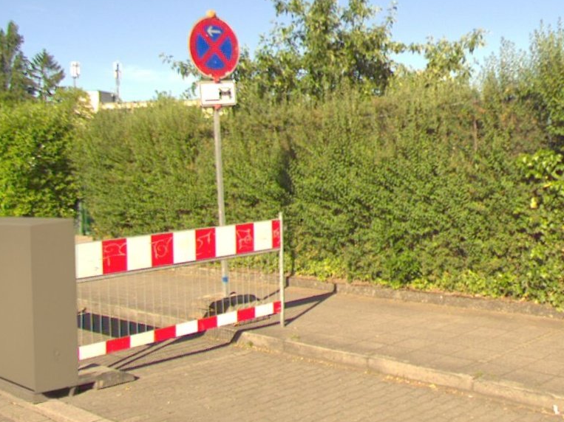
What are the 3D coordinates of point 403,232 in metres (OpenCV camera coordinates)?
(1.35, 0.24, 8.05)

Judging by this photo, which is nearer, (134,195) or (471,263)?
(471,263)

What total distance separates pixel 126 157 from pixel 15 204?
539cm

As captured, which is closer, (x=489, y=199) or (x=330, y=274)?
(x=489, y=199)

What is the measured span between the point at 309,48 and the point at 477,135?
18.5 ft

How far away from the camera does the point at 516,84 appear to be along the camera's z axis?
23.3ft

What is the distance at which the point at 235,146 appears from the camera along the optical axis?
10.2 m

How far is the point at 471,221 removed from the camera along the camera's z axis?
741cm

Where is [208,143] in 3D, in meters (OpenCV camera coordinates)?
(-1.02, -0.95, 10.86)

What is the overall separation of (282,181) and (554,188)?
12.2 feet

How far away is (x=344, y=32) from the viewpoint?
11370 millimetres

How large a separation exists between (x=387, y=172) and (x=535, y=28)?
7.03 ft

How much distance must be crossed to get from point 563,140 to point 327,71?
4855 mm

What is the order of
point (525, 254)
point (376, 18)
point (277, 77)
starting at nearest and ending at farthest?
point (525, 254)
point (376, 18)
point (277, 77)

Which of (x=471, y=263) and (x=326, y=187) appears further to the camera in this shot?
(x=326, y=187)

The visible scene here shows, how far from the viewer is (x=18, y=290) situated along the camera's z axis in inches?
401

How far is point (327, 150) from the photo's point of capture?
341 inches

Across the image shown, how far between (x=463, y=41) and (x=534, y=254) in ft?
18.2

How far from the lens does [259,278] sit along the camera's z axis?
9.54m

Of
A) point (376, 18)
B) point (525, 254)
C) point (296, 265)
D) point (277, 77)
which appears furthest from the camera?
point (277, 77)

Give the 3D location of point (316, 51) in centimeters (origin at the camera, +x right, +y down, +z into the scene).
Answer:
(53, -234, 1107)

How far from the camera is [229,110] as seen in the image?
12.8 metres

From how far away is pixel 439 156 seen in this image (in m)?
7.63
